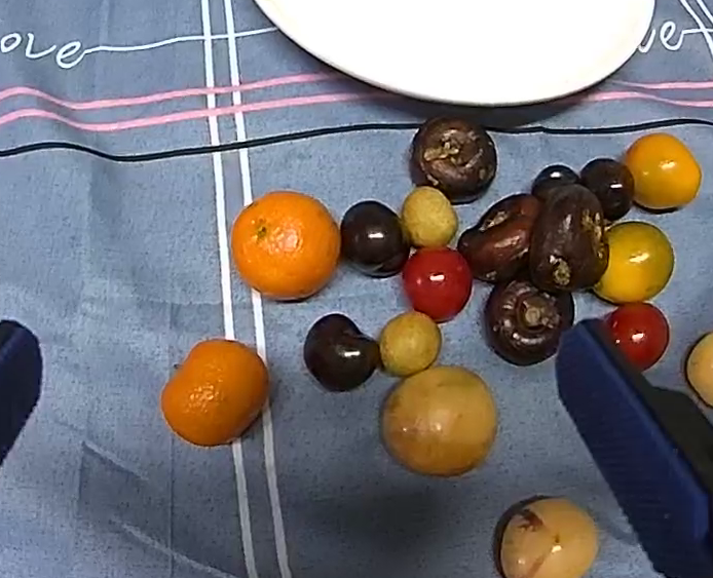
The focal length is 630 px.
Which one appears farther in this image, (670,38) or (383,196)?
(670,38)

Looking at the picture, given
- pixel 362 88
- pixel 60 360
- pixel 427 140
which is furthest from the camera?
pixel 362 88

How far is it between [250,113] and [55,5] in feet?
0.491

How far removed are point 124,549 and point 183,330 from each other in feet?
0.337

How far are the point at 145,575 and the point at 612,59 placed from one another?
1.090 feet

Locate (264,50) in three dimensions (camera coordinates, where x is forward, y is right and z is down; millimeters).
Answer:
(322, -49, -128)

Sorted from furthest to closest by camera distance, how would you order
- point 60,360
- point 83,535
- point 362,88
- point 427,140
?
point 362,88 → point 427,140 → point 60,360 → point 83,535

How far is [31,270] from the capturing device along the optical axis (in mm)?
272

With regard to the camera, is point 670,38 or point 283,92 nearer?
point 283,92

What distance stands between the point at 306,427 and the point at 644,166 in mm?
202

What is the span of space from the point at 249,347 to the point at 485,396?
0.096 metres

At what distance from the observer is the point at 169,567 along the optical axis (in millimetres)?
239

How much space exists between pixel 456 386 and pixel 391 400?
2.6cm

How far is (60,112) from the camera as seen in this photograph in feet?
0.976

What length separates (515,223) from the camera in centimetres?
26.5

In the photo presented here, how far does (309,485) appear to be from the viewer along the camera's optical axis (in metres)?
0.257

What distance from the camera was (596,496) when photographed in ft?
0.850

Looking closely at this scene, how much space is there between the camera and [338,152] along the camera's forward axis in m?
0.307

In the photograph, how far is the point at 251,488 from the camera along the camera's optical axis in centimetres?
25.5

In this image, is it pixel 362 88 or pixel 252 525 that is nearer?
pixel 252 525

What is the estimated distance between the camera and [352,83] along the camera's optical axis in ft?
1.046

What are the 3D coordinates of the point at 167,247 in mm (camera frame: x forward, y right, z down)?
(287, -88, -18)

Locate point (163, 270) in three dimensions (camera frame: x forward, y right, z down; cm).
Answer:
(28.3, -8.8, -0.7)
